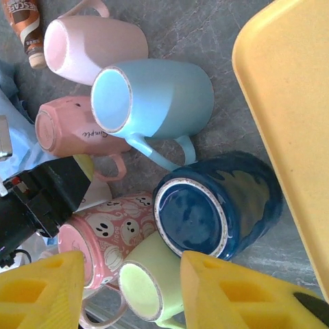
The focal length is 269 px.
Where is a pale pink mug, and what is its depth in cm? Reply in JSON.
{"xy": [99, 41], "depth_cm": 28.2}
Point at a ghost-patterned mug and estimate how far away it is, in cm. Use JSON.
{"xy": [116, 237], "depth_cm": 28.5}
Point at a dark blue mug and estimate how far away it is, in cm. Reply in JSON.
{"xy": [218, 205], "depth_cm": 19.2}
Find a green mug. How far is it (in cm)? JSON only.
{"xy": [146, 288], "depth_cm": 23.9}
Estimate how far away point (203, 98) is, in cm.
26.1
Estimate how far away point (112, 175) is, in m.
0.414
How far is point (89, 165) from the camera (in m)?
0.302
